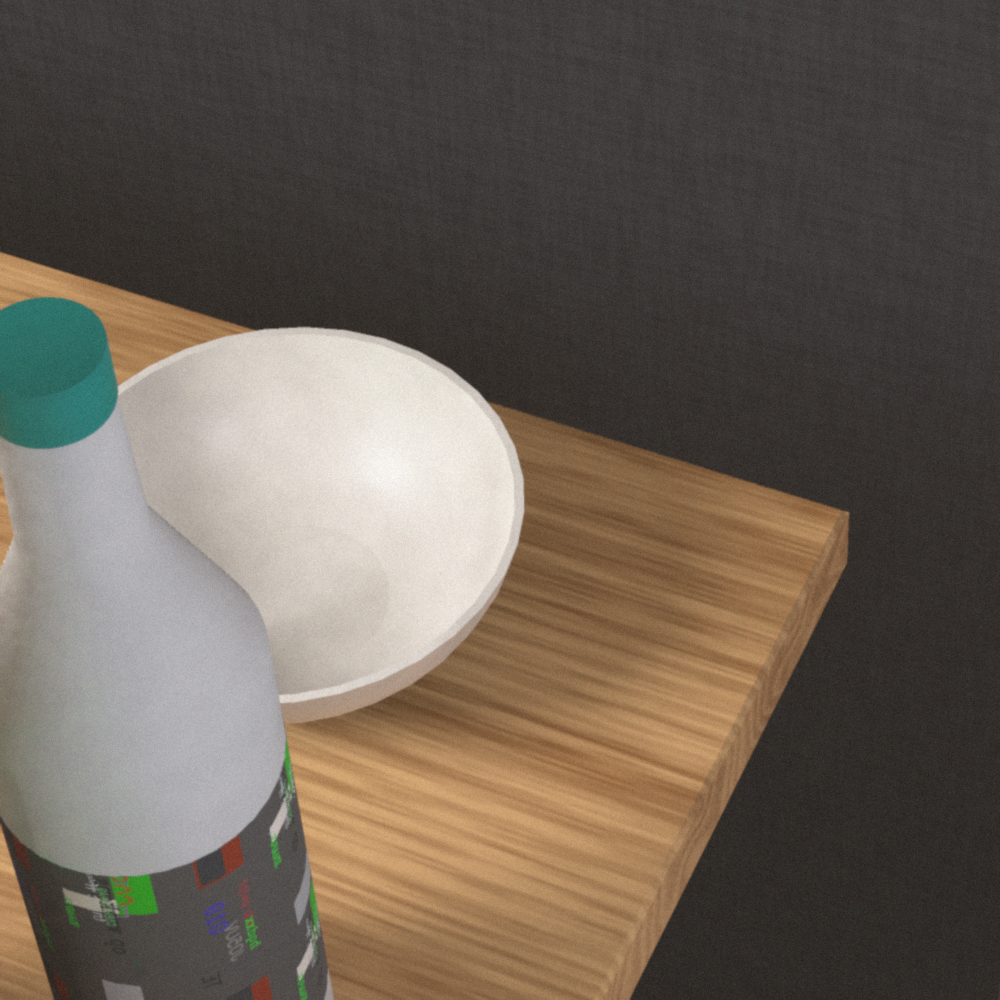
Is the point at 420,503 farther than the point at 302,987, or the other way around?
the point at 420,503

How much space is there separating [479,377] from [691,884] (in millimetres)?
373

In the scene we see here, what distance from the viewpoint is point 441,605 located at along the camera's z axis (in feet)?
3.377

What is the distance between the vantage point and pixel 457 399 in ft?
3.412

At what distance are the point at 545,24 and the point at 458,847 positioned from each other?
17.12 inches

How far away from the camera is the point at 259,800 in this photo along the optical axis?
810 mm

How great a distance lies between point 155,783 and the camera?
776 mm

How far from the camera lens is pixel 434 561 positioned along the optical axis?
3.424 ft

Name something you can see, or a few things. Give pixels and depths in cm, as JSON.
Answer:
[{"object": "bowl", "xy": [333, 499], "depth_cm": 106.8}]

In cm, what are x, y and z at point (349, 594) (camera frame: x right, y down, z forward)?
(-4.8, 3.0, 104.3)

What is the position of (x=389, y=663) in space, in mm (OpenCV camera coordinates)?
(-35, 51, 1021)

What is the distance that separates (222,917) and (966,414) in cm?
61.5

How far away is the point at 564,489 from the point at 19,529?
35.3 cm

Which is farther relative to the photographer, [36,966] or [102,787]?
[36,966]

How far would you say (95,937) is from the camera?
2.714ft

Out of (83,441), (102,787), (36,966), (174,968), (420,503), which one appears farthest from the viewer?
(420,503)

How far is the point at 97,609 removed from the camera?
29.65 inches

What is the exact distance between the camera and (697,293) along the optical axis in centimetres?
138.0
